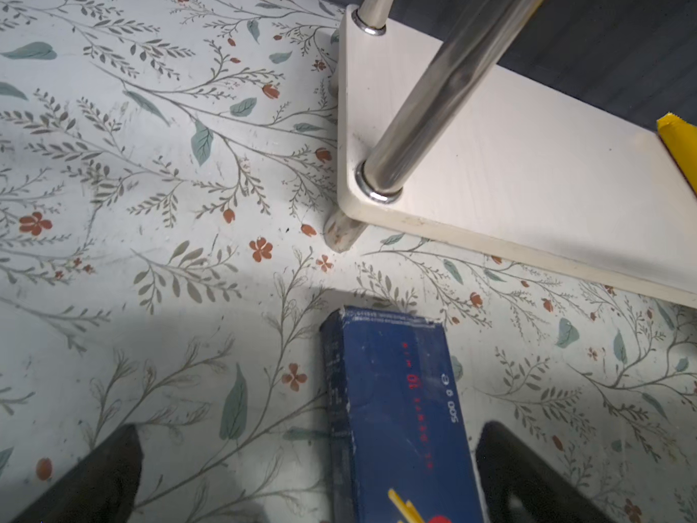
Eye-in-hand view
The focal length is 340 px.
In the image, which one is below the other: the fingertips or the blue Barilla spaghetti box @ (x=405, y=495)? the blue Barilla spaghetti box @ (x=405, y=495)
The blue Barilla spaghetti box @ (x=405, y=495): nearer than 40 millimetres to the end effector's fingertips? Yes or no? no
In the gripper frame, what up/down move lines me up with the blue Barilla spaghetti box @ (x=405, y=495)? 77 millimetres down
